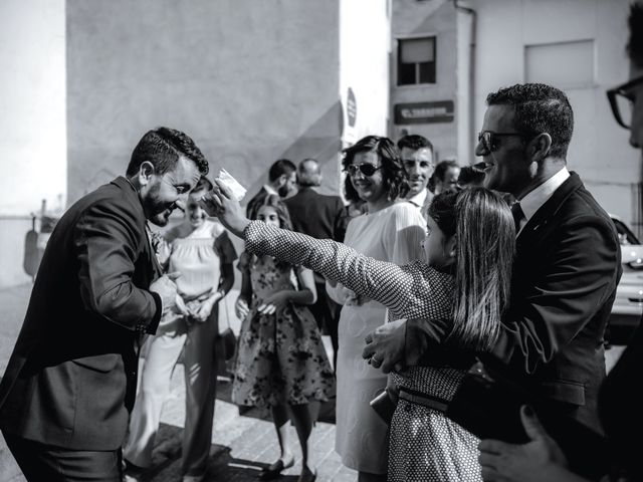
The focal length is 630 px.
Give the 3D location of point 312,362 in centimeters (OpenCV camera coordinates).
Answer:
(-6, 88, 461)

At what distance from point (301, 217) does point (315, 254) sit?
3630mm

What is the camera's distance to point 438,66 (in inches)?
855

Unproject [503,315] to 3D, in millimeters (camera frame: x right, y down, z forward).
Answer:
(619, 254, 2150)

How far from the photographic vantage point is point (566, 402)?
6.59 ft

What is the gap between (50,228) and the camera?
605 cm

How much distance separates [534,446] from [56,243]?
1801mm

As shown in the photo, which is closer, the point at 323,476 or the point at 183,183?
the point at 183,183

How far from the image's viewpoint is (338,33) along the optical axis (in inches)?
356

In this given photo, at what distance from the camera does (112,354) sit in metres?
2.40

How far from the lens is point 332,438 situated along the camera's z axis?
5266 millimetres

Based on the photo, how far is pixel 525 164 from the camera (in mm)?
2244

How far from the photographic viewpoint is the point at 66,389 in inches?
89.6

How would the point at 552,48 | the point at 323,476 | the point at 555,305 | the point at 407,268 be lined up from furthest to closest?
the point at 552,48 > the point at 323,476 > the point at 407,268 > the point at 555,305

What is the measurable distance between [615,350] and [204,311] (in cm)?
623

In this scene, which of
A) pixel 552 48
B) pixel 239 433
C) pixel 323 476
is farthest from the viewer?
pixel 552 48

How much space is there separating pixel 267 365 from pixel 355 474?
1019mm

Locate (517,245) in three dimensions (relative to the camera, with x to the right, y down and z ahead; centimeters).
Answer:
(69, 2, 223)

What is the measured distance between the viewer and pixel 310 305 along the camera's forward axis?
504cm

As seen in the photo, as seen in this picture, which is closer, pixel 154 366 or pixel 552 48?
pixel 154 366

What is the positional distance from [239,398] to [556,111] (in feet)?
10.4

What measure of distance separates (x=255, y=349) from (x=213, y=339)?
1.27 feet

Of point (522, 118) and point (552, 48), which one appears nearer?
point (522, 118)
